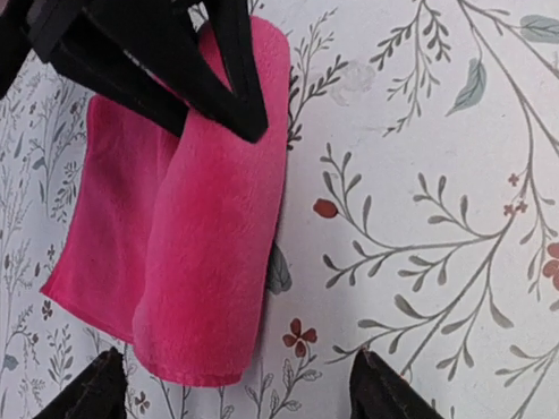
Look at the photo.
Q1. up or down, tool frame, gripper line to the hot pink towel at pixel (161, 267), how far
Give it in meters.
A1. 0.003 meters up

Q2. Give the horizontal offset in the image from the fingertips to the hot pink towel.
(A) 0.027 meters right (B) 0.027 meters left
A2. (B) 0.027 meters left

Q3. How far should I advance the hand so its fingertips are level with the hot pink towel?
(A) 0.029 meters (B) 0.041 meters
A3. (B) 0.041 meters

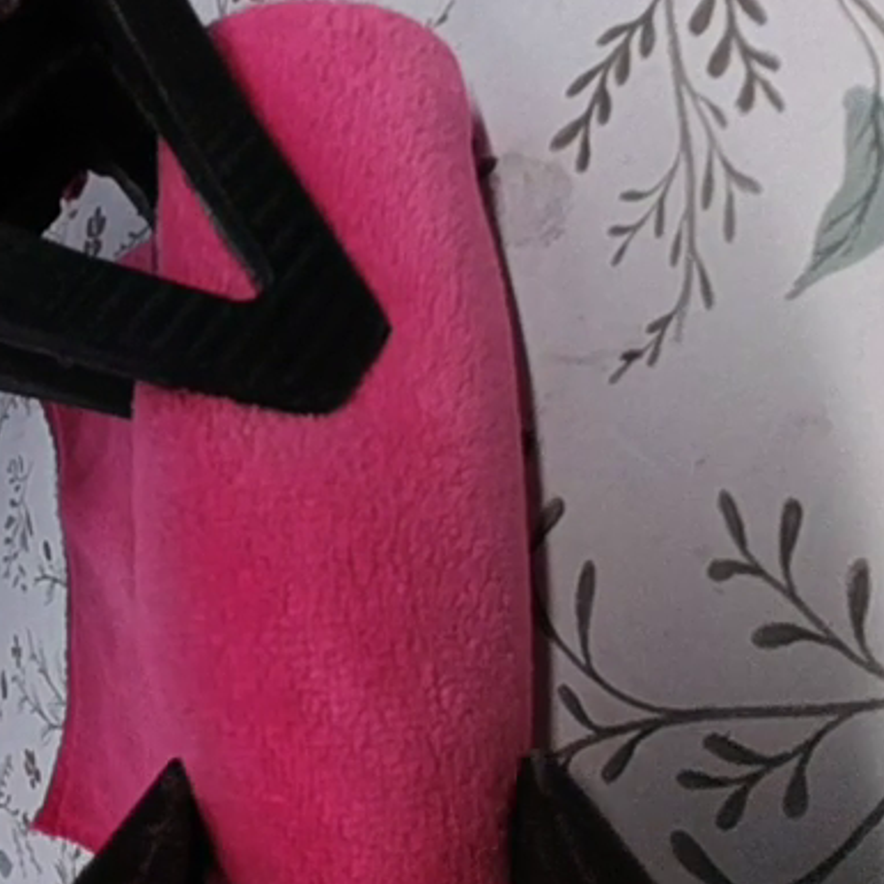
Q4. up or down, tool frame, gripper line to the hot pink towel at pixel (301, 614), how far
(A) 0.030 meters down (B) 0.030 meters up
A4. (B) 0.030 meters up

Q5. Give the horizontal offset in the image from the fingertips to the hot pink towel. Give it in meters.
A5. 0.007 meters left

